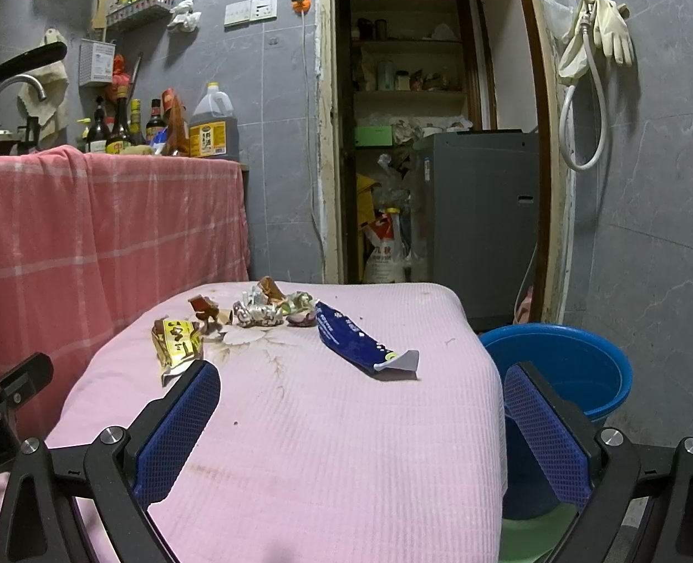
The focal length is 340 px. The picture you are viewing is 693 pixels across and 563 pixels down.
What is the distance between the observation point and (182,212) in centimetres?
58.3

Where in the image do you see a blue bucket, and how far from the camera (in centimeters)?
(572, 366), 49.2 centimeters

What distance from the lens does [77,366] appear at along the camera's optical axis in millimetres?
324

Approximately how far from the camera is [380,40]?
1.807 metres

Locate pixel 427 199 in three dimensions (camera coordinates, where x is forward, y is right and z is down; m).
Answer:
(1.349, 0.334, -0.337)

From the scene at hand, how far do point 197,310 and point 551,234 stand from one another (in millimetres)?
1003

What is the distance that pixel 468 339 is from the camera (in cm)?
34.4

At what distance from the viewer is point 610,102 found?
0.656 m

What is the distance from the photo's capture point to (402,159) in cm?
174.4

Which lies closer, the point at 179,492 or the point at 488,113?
the point at 179,492

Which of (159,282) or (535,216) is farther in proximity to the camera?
(535,216)

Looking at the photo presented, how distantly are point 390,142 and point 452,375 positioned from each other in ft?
6.056

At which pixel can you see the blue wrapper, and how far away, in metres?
(362, 345), 0.333 metres

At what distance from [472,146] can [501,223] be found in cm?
33.0

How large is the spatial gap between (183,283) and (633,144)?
112.6cm

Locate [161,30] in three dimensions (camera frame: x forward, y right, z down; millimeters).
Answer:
(792, -644, -839)

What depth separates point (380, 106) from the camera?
1.985 metres

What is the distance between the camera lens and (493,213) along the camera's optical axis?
49.10 inches

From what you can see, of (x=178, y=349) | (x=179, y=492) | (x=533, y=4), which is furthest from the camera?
(x=533, y=4)
